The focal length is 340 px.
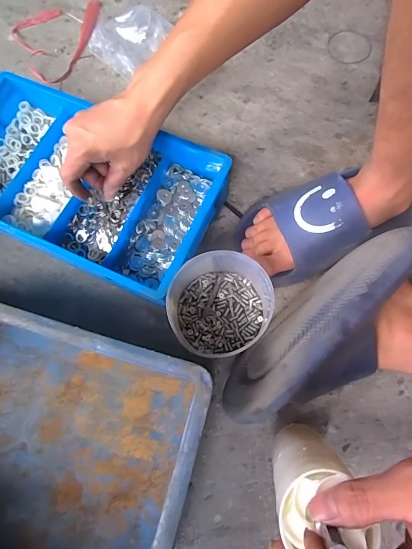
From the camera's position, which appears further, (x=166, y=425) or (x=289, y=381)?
(x=166, y=425)

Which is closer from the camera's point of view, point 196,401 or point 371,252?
point 196,401

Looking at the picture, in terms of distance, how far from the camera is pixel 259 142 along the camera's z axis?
0.520m

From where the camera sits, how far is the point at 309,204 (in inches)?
16.05

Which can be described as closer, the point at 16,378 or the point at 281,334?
the point at 281,334

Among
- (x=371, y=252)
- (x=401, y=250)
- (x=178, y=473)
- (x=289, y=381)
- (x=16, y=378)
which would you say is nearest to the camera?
(x=178, y=473)

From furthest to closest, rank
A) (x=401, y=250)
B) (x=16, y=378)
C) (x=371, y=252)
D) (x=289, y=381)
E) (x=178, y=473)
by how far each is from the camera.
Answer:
(x=16, y=378)
(x=371, y=252)
(x=401, y=250)
(x=289, y=381)
(x=178, y=473)

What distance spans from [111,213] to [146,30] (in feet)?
1.085

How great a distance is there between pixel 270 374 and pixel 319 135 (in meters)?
0.379

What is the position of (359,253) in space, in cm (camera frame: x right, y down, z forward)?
(18.7, -2.6, 40.9)

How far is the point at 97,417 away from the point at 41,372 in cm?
9.3

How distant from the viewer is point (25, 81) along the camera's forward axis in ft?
1.547

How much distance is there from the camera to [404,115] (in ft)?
0.841

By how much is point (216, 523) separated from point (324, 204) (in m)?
0.384

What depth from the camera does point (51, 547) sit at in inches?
15.14

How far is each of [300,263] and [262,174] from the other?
0.527 feet

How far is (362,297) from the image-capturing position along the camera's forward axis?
33.7 centimetres

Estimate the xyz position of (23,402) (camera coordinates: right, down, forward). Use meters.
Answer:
(-0.222, 0.156, 0.430)

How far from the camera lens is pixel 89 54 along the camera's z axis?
1.899 feet

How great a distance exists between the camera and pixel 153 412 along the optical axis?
0.419 m

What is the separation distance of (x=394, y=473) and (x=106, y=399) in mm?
325

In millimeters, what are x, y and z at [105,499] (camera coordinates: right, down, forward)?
(-113, 254, 397)

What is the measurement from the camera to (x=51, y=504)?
397mm
